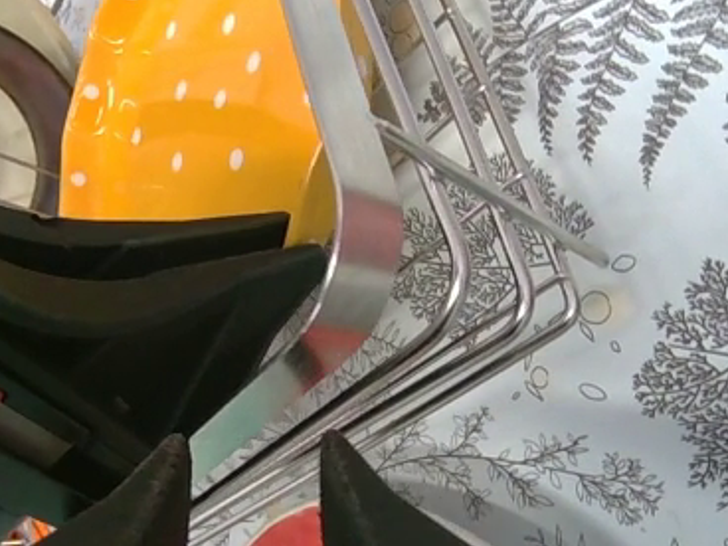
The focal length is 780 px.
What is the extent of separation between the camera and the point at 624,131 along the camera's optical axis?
8.47 inches

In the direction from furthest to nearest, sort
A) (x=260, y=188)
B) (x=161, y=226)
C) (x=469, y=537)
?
(x=260, y=188), (x=469, y=537), (x=161, y=226)

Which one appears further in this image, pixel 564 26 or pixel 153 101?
pixel 153 101

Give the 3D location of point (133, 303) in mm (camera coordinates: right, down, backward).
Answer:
(-54, 7, -176)

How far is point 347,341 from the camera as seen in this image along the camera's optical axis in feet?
0.51

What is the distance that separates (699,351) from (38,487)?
0.518 ft

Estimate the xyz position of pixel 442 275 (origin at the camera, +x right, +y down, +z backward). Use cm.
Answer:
(2.4, 0.1, -25.6)

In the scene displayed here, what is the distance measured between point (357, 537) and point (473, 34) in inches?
7.68

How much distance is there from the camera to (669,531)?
199mm

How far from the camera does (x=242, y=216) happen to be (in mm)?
229

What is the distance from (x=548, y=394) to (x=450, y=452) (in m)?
0.04

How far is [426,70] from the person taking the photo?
26.6cm

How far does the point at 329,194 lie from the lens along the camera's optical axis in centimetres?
23.6

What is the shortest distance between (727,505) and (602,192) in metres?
0.08

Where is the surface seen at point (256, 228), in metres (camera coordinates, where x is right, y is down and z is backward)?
(-0.032, -0.013, -0.229)

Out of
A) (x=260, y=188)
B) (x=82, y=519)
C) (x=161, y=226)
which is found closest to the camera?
(x=82, y=519)

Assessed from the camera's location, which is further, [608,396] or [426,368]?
[426,368]

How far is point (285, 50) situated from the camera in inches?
10.49

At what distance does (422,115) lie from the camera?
0.27m

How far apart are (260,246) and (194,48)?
0.12m

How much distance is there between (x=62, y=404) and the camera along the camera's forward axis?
0.16 metres

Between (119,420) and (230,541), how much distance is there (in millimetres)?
177

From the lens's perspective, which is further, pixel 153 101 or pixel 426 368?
pixel 153 101
